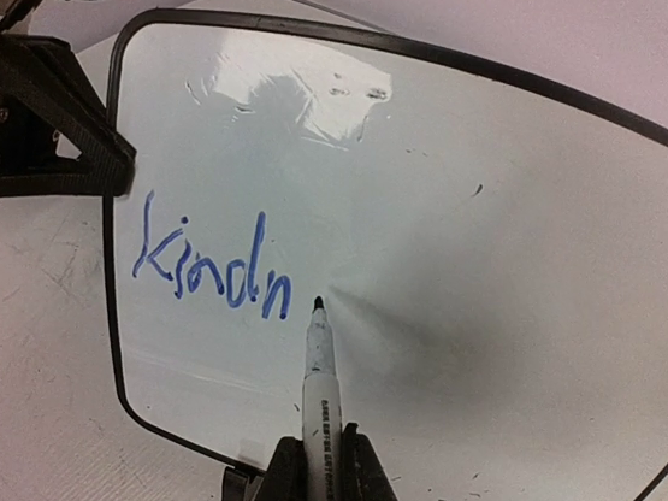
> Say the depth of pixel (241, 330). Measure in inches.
6.4 inches
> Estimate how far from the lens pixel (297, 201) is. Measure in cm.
13.6 centimetres
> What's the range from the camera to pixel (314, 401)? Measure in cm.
9.7 centimetres
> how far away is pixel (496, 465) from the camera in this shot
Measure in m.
0.164 metres
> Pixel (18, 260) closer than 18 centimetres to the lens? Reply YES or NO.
NO
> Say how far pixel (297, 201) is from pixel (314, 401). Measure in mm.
66 millimetres
